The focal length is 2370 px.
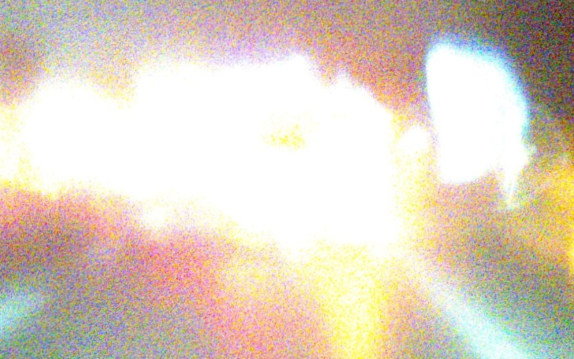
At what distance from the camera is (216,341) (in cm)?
1676

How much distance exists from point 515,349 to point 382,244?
10385 millimetres

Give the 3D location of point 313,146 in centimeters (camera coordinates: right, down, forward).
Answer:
(30, -36, 2671)

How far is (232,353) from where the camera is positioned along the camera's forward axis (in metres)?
16.3

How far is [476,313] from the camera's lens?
1963cm

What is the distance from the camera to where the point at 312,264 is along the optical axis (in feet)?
88.1

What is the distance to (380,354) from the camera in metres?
16.1

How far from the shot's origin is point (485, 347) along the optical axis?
16.9 metres

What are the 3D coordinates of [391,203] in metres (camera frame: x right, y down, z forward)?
(1.17, 0.26, 26.58)

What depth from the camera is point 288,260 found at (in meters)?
26.6

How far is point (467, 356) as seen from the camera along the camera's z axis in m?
16.0

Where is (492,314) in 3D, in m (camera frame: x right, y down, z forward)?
(1.72, 1.12, 19.77)

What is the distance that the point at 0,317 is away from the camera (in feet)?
58.5
